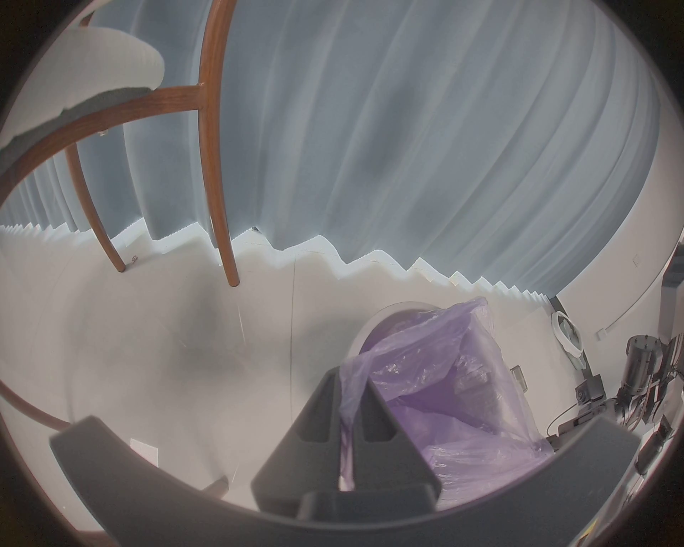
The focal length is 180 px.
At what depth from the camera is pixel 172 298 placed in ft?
1.103

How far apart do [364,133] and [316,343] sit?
0.484 metres

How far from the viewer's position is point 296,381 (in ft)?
1.090

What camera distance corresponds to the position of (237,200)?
399 mm

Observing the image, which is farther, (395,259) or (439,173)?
(395,259)

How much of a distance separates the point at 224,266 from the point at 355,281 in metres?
0.358

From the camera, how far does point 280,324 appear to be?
399mm

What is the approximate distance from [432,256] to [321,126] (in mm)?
585

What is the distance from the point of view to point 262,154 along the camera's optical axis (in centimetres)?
35.9

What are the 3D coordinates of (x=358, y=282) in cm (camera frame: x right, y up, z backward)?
(5.2, -2.8, -55.8)

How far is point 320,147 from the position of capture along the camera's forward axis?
0.328 meters

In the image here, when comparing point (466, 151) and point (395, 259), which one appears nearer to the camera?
point (466, 151)

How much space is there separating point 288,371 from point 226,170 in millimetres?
441

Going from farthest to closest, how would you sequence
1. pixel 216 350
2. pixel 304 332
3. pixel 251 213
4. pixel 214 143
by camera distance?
1. pixel 251 213
2. pixel 304 332
3. pixel 216 350
4. pixel 214 143

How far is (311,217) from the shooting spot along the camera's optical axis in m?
0.485

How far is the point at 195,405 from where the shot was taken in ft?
0.767

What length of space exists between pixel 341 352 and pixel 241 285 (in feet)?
0.954

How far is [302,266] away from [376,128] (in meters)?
0.399

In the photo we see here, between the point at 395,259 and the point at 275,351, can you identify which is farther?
the point at 395,259

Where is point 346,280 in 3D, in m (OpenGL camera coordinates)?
(0.015, -0.021, -0.549)

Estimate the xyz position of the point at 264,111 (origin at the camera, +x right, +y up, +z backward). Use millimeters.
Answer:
(-161, 340, -291)

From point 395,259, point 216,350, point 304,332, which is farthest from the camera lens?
point 395,259

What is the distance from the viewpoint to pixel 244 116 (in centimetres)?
26.8
